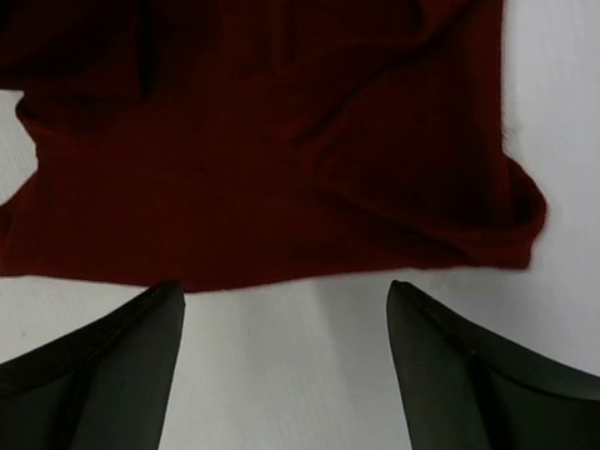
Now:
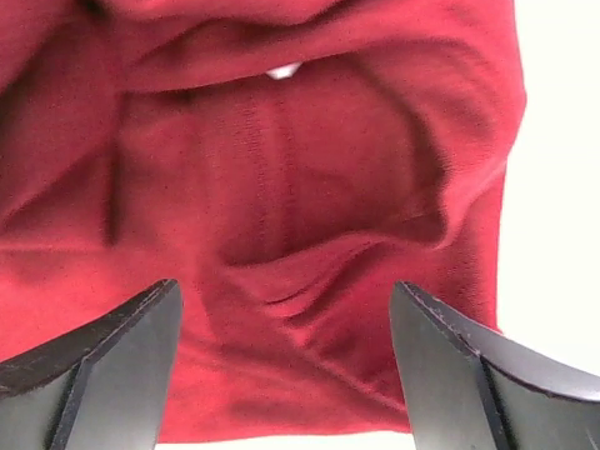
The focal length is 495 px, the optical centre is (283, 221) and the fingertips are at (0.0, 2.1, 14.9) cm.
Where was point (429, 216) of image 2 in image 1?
[411, 7]
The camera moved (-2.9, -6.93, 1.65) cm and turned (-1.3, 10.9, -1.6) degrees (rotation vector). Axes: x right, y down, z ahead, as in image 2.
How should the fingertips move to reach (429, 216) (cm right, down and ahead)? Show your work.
Same point in image 1: (411, 7)
Lens distortion: small
Corrected for the turn = (411, 7) rotated by (1.3, -10.9, 1.6) degrees = (321, 3)
Shift in y = 3 − 216 = -213 px
Pixels from centre = 3 − 221 = -218 px
Depth = (focal length × move down − pixels from centre × move ahead) ÷ shift = (495 × (-6.93) − (-218) × 1.65) ÷ (-213) = (-3430.35 − (-359.7)) ÷ (-213) = -3070.65 ÷ (-213) = 14.4 cm
Right of the camera = (x − centre x) × depth ÷ focal length = (429 − 283) × 14.4 ÷ 495 = 4.2 cm
Down from the camera = (y − centre y) × depth ÷ focal length = (216 − 221) × 14.4 ÷ 495 = -0.1 cm
Offset = (right, down, depth) − fingertips = (4.2, -0.1, 14.4) − (0.0, 2.1, 14.9) = (4.2, -2.2, -0.5) cm
Would closing now pinch that exact spot? maybe
